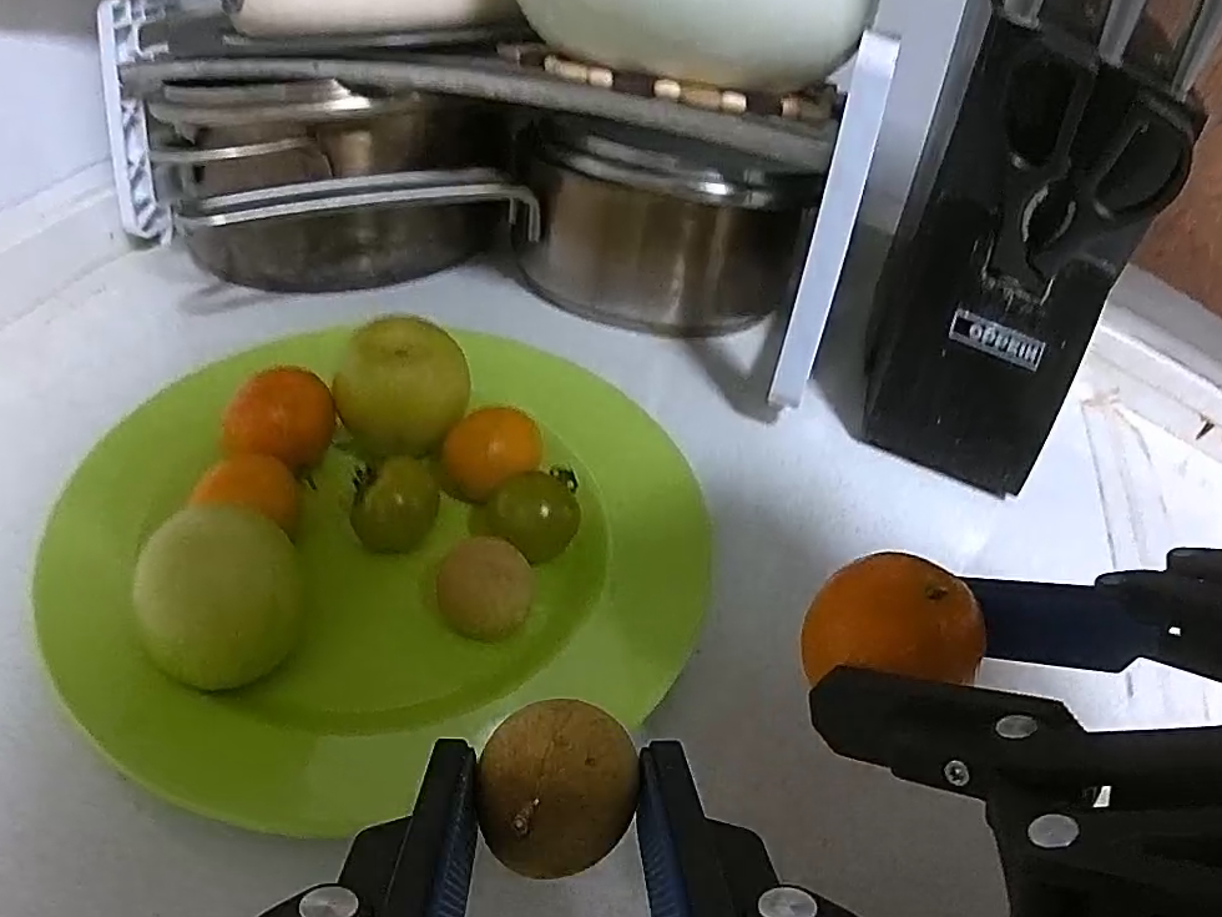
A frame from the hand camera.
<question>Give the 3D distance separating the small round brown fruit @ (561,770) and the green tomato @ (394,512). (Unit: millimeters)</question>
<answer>About 138 millimeters.</answer>
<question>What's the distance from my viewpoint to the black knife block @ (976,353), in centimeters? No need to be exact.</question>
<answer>About 27 centimeters.</answer>
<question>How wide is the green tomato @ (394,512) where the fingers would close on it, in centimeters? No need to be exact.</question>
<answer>About 3 centimeters.</answer>
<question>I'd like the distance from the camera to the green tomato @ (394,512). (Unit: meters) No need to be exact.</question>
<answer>About 0.23 meters.</answer>
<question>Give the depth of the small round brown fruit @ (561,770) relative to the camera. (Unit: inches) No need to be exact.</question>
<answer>About 4 inches.</answer>
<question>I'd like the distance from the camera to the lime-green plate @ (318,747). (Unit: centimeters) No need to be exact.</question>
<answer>About 18 centimeters.</answer>
